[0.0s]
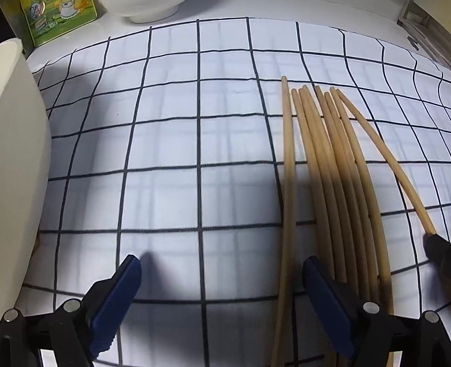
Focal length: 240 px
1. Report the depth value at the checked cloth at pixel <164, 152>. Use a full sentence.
Relative to the camera, the checked cloth at pixel <164, 152> sits at a depth of 14.7 centimeters.
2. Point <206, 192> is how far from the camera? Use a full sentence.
The photo places point <206, 192> at a depth of 13.5 centimeters.
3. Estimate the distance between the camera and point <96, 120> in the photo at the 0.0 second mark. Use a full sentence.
The distance from the camera to point <96, 120> in the photo at the 0.0 second mark is 16.1 centimeters.
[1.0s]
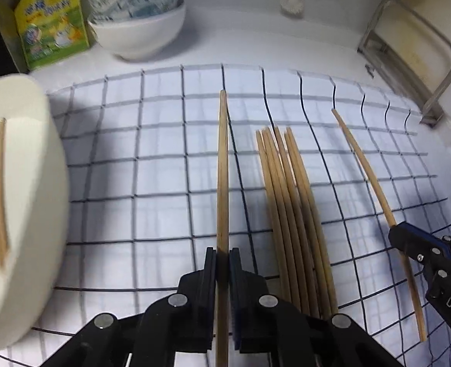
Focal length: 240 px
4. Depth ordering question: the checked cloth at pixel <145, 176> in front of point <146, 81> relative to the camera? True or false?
true
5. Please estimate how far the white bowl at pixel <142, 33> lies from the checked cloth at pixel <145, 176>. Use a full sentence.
Going straight from the white bowl at pixel <142, 33> to the checked cloth at pixel <145, 176> covers 18.0 centimeters.
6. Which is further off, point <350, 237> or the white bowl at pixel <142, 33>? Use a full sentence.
Measured from the camera, the farther of point <350, 237> and the white bowl at pixel <142, 33> is the white bowl at pixel <142, 33>.
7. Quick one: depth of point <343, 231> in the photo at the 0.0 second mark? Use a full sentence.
The distance from the camera to point <343, 231> in the photo at the 0.0 second mark is 12.3 centimeters.
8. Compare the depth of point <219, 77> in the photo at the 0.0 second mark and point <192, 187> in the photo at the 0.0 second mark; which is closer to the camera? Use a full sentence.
Out of point <219, 77> in the photo at the 0.0 second mark and point <192, 187> in the photo at the 0.0 second mark, closest to the camera is point <192, 187> in the photo at the 0.0 second mark.
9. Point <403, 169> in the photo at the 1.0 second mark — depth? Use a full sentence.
Along the camera's viewing axis, point <403, 169> in the photo at the 1.0 second mark is 24.8 centimeters out.
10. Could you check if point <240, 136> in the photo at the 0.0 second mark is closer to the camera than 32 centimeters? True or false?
true
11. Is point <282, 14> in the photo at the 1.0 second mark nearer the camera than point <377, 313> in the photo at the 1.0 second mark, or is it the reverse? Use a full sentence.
From the camera's viewpoint, the closer of point <282, 14> in the photo at the 1.0 second mark and point <377, 313> in the photo at the 1.0 second mark is point <377, 313> in the photo at the 1.0 second mark.
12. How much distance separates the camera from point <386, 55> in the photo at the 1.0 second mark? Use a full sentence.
The range from the camera to point <386, 55> in the photo at the 1.0 second mark is 39.2 centimeters.
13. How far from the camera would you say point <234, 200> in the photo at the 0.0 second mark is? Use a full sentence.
Point <234, 200> in the photo at the 0.0 second mark has a depth from the camera of 13.3 centimeters.
